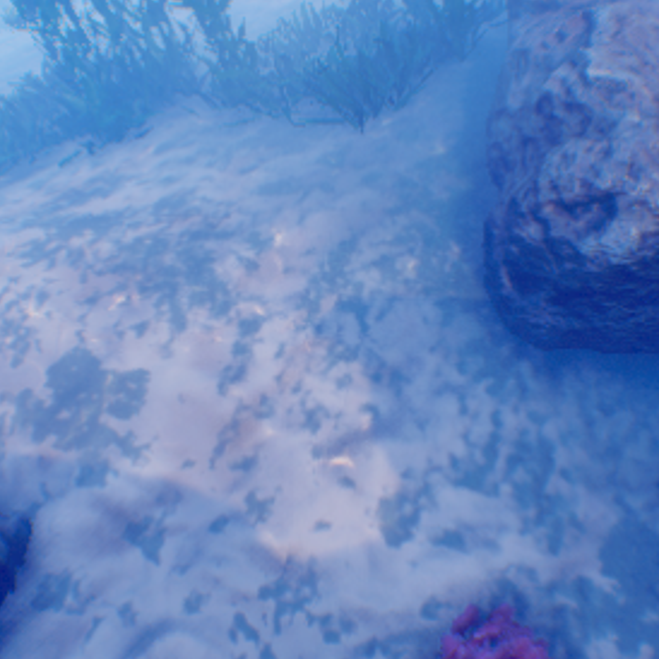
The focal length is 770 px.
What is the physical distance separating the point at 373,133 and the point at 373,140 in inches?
7.0

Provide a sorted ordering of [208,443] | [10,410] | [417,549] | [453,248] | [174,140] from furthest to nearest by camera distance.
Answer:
[174,140] → [453,248] → [10,410] → [208,443] → [417,549]

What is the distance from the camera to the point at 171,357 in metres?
7.96

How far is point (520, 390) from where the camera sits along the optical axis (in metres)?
7.48

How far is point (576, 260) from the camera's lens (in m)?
6.88

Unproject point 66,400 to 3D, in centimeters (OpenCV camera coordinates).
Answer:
(-270, 72, 780)

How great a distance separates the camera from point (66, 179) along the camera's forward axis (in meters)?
12.3

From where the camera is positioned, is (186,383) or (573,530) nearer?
(573,530)

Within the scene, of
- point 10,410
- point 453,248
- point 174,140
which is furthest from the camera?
point 174,140

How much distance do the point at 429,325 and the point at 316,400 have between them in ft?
4.73

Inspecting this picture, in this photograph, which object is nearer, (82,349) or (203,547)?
(203,547)

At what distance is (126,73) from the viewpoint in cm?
1347

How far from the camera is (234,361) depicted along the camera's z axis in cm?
784

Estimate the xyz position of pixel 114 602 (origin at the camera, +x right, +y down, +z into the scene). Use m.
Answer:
(-1.82, 2.30, 6.45)

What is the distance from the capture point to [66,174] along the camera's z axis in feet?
40.9

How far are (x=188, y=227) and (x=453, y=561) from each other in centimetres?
507

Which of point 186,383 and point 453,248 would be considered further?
point 453,248

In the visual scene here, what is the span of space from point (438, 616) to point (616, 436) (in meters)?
2.34

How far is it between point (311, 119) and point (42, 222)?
162 inches

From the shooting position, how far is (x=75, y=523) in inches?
275

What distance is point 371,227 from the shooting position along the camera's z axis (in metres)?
8.87

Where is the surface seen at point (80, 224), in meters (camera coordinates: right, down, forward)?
(-3.18, -1.33, 9.69)

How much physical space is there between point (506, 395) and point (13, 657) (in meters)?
4.93
